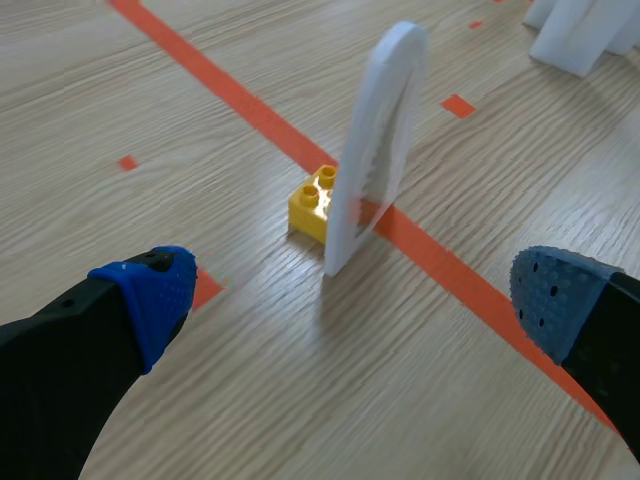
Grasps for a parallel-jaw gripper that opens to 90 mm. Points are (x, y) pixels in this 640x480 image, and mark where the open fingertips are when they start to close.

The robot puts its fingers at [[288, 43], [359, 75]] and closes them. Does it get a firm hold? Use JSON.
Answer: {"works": false, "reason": "misses"}

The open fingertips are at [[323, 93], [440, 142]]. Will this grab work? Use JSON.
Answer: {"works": true}

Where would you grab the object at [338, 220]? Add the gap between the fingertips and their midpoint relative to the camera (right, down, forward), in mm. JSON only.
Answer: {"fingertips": [[343, 97], [419, 135]], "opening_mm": 33, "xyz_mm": [21, -50, 148]}

